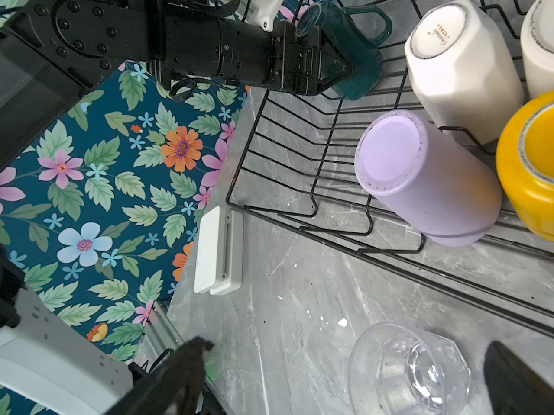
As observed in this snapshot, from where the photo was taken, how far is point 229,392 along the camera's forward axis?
0.502 m

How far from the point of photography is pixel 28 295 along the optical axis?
37.2 cm

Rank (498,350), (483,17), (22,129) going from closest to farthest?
(498,350)
(483,17)
(22,129)

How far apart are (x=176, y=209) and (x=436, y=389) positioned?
2.262ft

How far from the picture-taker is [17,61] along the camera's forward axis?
0.246 m

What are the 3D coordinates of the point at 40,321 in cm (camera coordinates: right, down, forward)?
(-23.6, 10.8, 36.9)

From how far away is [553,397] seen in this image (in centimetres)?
6.0

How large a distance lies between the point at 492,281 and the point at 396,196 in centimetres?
15.6

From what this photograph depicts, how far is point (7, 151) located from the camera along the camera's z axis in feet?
0.890

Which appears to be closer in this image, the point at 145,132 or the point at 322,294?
the point at 322,294

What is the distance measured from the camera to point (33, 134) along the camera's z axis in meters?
0.272

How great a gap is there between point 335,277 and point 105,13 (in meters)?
0.341

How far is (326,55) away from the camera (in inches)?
12.36

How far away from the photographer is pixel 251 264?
55.0 cm

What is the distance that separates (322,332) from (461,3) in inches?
14.42

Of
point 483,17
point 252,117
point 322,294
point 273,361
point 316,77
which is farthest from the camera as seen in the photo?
point 252,117

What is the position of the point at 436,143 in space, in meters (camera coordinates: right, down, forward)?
(0.105, -0.040, 0.173)

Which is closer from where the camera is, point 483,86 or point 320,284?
point 483,86

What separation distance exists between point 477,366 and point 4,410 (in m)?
0.863

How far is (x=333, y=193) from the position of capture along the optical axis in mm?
433

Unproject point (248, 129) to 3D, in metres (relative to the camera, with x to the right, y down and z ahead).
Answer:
(-0.058, -0.173, 0.702)

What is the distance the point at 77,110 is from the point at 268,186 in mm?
412

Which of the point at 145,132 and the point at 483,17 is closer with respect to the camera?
the point at 483,17
